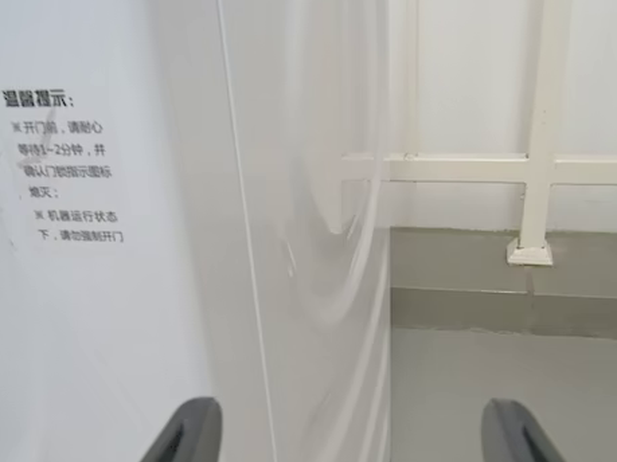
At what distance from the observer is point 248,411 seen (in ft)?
0.876

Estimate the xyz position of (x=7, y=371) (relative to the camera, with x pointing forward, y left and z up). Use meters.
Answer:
(0.275, 0.127, -0.059)

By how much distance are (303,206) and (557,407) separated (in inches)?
26.96

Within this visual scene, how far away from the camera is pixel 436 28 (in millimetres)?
1188

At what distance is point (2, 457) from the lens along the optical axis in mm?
294

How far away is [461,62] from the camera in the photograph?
3.902ft

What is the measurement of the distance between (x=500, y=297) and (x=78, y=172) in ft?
3.134

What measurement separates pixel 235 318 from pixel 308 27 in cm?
16.6

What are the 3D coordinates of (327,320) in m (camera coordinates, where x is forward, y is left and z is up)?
(0.411, -0.011, -0.056)

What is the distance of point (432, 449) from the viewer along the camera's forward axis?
0.815 meters

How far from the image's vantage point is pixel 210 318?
0.232m

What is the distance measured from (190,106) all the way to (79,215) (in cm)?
4.9

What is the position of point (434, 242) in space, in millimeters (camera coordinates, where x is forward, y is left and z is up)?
(1280, -240, -23)

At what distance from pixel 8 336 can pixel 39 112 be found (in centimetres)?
10.5

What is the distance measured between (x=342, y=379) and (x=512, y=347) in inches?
25.99

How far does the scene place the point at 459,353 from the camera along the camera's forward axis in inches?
40.81

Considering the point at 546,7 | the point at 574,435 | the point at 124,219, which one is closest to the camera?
the point at 124,219

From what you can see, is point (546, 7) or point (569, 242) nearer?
point (546, 7)

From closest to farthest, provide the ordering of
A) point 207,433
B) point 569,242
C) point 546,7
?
point 207,433
point 546,7
point 569,242

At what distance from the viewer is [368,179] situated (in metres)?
0.551

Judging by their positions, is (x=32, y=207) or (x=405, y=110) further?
(x=405, y=110)

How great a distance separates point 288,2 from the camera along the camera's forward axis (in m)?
0.314
